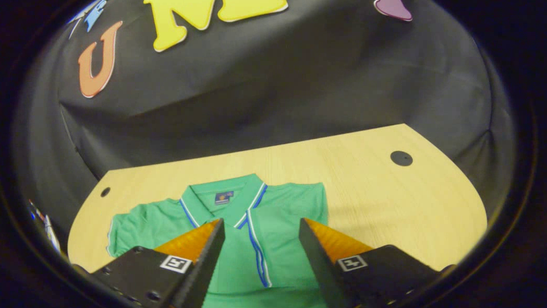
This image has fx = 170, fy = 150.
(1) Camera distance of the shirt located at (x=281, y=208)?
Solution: about 251 mm
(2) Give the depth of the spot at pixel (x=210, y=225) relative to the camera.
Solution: about 126 mm
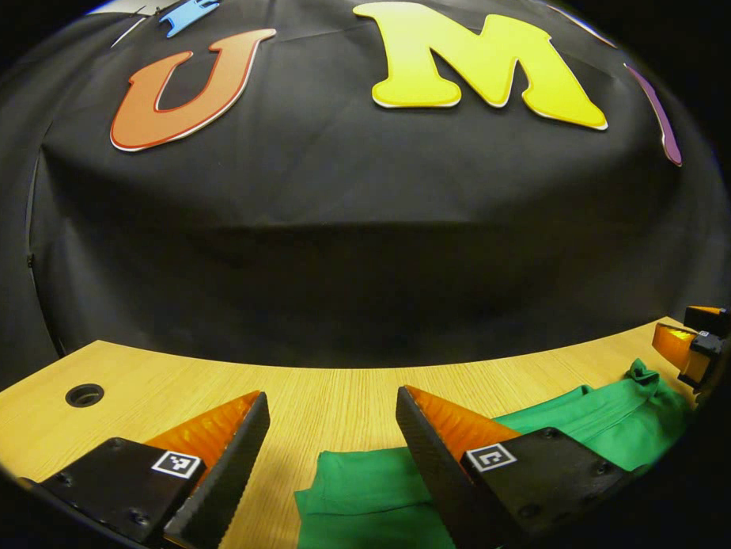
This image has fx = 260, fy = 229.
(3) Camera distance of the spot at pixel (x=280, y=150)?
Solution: about 276 mm
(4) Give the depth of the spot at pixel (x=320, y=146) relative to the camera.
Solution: about 279 mm
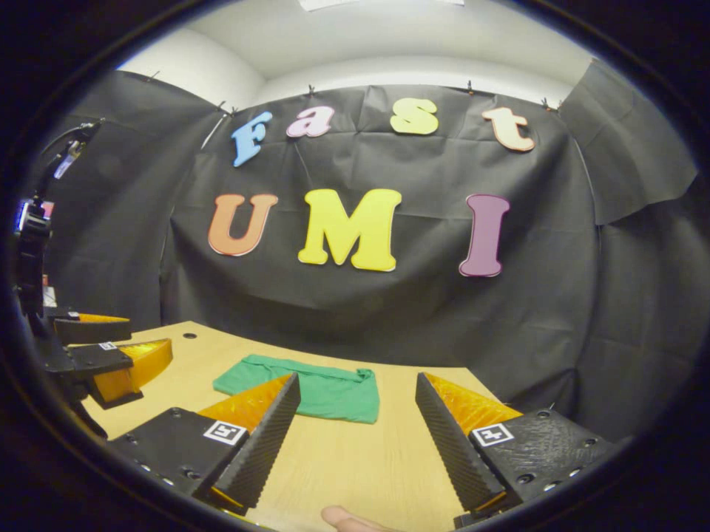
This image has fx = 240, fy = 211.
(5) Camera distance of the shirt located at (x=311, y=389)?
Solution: about 513 mm
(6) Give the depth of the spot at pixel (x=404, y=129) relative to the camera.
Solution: about 766 mm
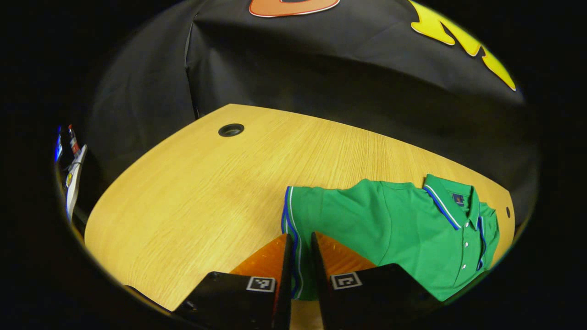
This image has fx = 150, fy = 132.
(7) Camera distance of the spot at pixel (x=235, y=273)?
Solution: about 70 mm
